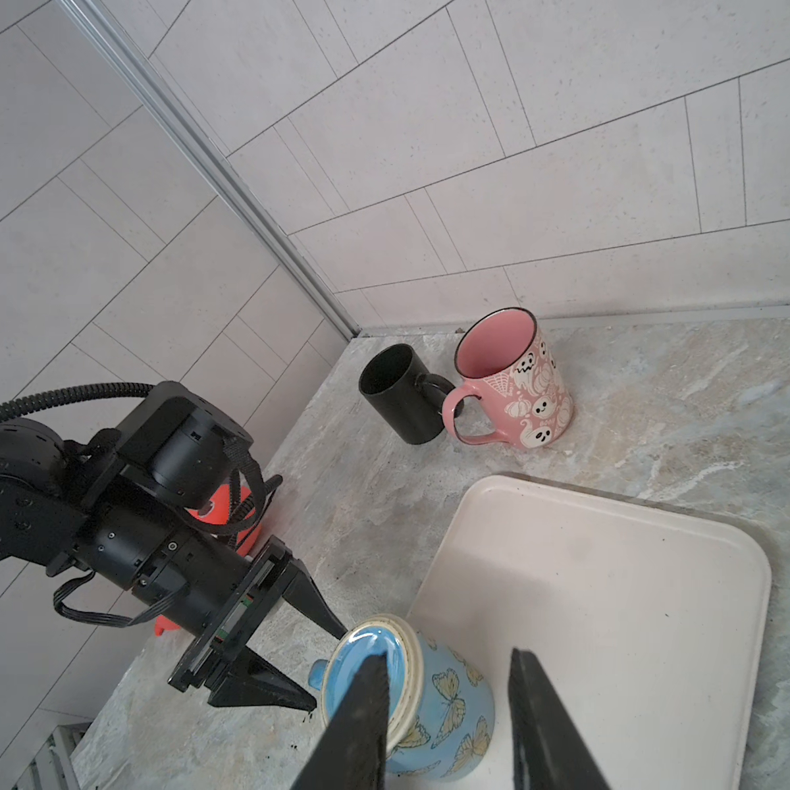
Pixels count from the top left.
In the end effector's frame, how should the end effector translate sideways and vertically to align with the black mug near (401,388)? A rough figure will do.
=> Move the gripper 6 centimeters left and 11 centimeters down.
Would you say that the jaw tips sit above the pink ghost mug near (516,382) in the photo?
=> No.
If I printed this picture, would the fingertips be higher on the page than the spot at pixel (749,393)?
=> No.
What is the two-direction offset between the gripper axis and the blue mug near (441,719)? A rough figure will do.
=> It needs 1 centimeter left and 21 centimeters down.
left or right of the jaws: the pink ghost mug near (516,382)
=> Going by the photo, right.
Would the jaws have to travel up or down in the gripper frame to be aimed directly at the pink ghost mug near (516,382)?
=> Move the gripper down.
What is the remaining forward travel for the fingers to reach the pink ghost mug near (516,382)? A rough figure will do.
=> 32 centimeters in the pointing direction.
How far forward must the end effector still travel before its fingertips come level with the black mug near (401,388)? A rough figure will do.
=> Roughly 42 centimeters ahead of the tips.
